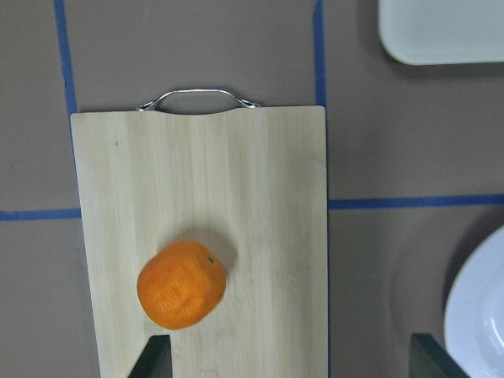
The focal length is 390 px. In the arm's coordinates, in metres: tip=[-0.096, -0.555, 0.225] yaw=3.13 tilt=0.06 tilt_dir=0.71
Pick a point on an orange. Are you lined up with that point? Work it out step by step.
Orange: at (182, 283)
Going straight down, the gripper lands at: (282, 228)
Offset right in the image ~ -0.083 m
Offset up in the image ~ -0.030 m
Image right, in the arm's axes = (cos(yaw), sin(yaw)) = (cos(3.13), sin(3.13)) = (-1.000, 0.012)
Image up, in the arm's axes = (-sin(yaw), cos(yaw)) = (-0.012, -1.000)
Move = offset right * image right + offset up * image up = -0.083 * (-1.000, 0.012) + (-0.030) * (-0.012, -1.000) = (0.083, 0.029) m
Target = tip + move = (-0.096, -0.555) + (0.083, 0.029) = (-0.013, -0.526) m
Length of the move = sqrt(0.083**2 + 0.029**2) = 0.088 m
Lined up (within 0.02 m)? 0.088 >= 0.02, so no
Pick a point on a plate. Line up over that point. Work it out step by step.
Plate: at (484, 328)
Going straight down, the gripper lands at: (282, 228)
Offset right in the image ~ 0.199 m
Offset up in the image ~ -0.105 m
Image right, in the arm's axes = (cos(yaw), sin(yaw)) = (cos(3.13), sin(3.13)) = (-1.000, 0.012)
Image up, in the arm's axes = (-sin(yaw), cos(yaw)) = (-0.012, -1.000)
Move = offset right * image right + offset up * image up = 0.199 * (-1.000, 0.012) + (-0.105) * (-0.012, -1.000) = (-0.198, 0.107) m
Target = tip + move = (-0.096, -0.555) + (-0.198, 0.107) = (-0.294, -0.448) m
Length of the move = sqrt((-0.198)**2 + 0.107**2) = 0.225 m
Lined up to begin with (within 0.02 m)? 0.225 >= 0.02, so no
